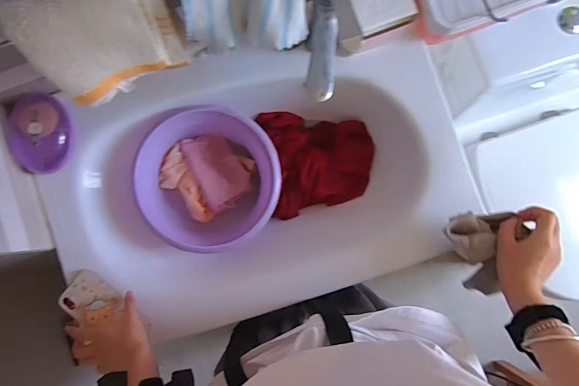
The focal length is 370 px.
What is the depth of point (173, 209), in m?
0.621
